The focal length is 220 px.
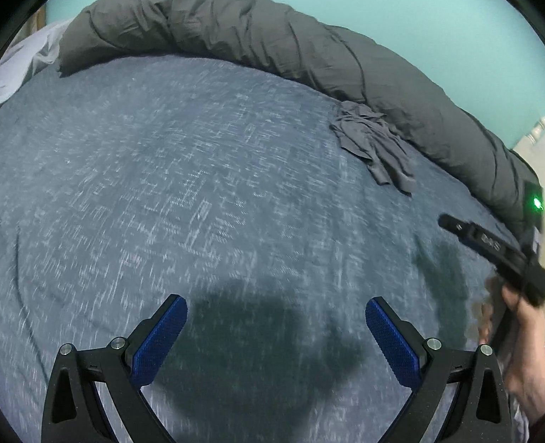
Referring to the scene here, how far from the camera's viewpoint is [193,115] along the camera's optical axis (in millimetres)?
255

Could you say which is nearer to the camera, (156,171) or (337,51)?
(156,171)

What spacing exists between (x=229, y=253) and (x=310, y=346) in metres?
0.103

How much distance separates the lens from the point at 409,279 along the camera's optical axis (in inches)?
8.97

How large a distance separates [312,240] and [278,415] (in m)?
0.164

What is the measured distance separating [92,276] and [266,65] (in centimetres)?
44.8

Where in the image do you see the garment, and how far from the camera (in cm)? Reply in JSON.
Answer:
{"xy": [375, 146], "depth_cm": 35.2}

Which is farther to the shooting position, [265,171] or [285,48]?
[285,48]

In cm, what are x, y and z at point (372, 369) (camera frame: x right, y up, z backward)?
(9.5, -14.0, -15.7)

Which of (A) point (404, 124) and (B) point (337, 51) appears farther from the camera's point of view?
(A) point (404, 124)

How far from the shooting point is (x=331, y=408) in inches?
5.08

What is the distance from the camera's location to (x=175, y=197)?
18.9 cm

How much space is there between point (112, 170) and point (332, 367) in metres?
0.283

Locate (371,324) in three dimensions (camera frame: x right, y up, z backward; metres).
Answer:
(0.052, -0.054, -0.098)

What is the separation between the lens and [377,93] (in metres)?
0.374

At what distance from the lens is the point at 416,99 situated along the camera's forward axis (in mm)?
376

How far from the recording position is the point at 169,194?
0.617 feet

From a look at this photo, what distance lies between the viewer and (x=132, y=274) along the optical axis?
0.469 ft
